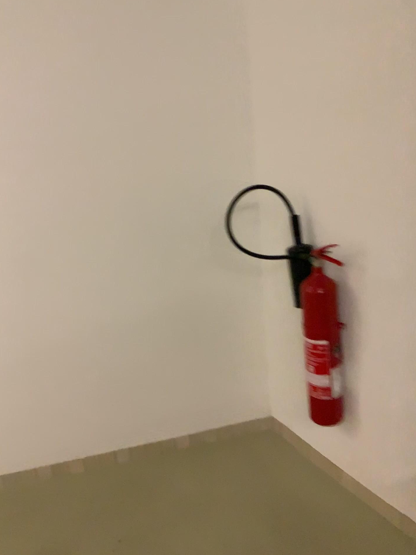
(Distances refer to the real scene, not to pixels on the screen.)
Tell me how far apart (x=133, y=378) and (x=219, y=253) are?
73 centimetres

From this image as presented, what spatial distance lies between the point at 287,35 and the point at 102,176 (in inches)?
36.3

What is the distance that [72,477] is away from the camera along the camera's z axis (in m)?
2.22

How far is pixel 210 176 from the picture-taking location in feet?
6.95

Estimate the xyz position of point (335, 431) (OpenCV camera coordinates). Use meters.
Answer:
(0.55, 0.66, 2.03)

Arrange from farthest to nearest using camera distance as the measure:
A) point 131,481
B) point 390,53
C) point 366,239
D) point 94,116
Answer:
point 131,481 → point 94,116 → point 366,239 → point 390,53

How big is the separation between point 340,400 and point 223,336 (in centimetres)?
67

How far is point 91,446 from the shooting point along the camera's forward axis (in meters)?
2.26

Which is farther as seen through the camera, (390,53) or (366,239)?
(366,239)

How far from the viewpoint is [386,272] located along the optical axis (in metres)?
1.60

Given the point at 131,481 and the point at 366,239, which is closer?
the point at 366,239

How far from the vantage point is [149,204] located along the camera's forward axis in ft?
6.82

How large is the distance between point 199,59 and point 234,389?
1.56 m

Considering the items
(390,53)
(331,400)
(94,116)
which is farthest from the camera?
(94,116)

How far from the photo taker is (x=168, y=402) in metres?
2.33

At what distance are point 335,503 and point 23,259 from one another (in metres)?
1.65

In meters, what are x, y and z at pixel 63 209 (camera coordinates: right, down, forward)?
(-0.62, -0.29, 2.00)

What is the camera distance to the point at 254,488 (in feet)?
6.77

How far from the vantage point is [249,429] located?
2.48 metres

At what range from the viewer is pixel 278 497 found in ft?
6.54

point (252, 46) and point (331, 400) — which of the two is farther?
point (252, 46)

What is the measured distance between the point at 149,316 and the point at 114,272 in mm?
267

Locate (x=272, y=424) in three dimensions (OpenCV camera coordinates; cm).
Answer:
(33, 77, 247)
